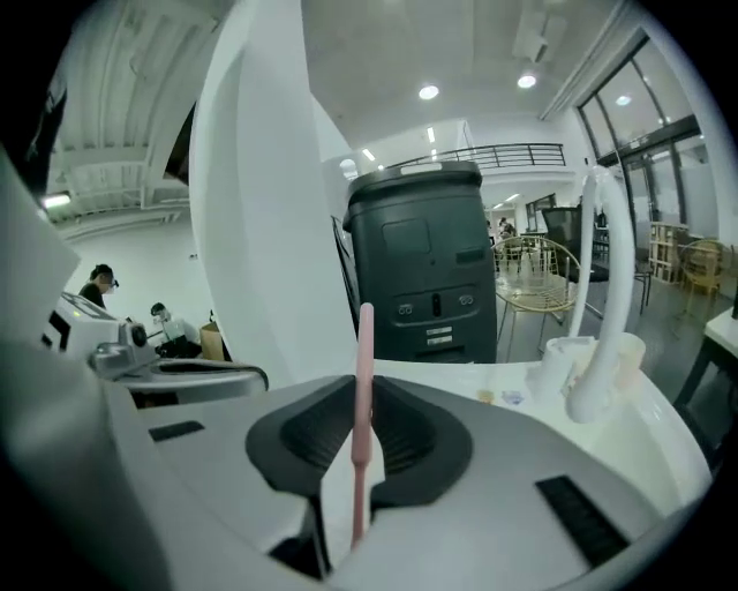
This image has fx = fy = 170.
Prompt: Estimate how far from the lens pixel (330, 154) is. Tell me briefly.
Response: Pixel (330, 154) lies at roughly 203.0 cm from the camera.

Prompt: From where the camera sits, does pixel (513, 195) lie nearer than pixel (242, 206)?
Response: no

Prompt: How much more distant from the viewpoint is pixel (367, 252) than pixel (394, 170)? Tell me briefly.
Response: The depth gap between pixel (394, 170) and the farther pixel (367, 252) is 14.6 cm.

